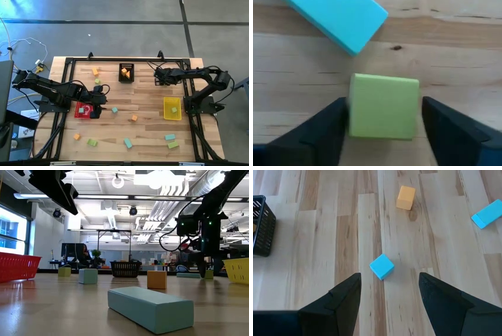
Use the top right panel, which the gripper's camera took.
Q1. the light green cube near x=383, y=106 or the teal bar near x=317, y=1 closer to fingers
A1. light green cube

